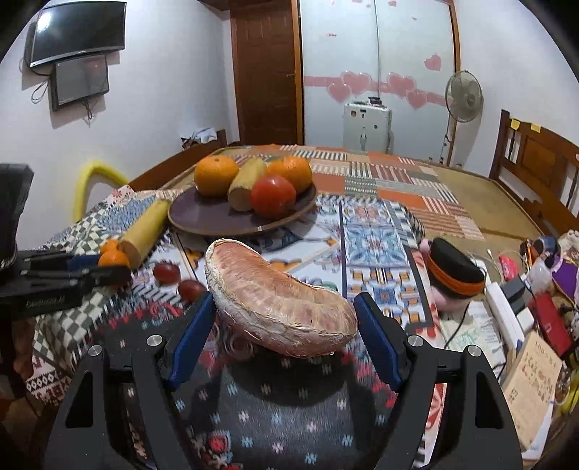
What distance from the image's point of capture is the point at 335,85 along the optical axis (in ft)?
5.433

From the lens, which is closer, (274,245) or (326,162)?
(274,245)

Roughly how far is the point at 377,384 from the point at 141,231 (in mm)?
263

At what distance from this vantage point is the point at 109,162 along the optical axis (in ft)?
3.555

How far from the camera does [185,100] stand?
170.7 centimetres

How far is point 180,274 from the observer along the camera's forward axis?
19.8 cm

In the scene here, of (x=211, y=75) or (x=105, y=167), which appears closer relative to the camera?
(x=105, y=167)

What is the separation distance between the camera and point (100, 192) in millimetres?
1056

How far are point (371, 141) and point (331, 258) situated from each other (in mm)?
1678

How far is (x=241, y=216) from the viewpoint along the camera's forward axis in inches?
10.48

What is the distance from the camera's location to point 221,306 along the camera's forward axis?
105 mm

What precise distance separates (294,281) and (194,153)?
1217 millimetres

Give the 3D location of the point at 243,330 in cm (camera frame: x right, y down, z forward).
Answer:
(-1.9, 4.3, 9.9)

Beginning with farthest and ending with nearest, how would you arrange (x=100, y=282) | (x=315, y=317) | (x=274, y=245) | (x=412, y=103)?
1. (x=412, y=103)
2. (x=274, y=245)
3. (x=100, y=282)
4. (x=315, y=317)

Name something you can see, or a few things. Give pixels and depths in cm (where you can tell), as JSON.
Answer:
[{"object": "peeled pomelo segment", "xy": [282, 307], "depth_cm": 9.8}, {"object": "orange band", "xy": [448, 280]}]

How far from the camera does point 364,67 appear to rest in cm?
146.4

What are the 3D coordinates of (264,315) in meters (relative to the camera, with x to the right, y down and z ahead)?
(-0.008, 0.033, 0.094)

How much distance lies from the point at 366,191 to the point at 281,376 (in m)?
0.756
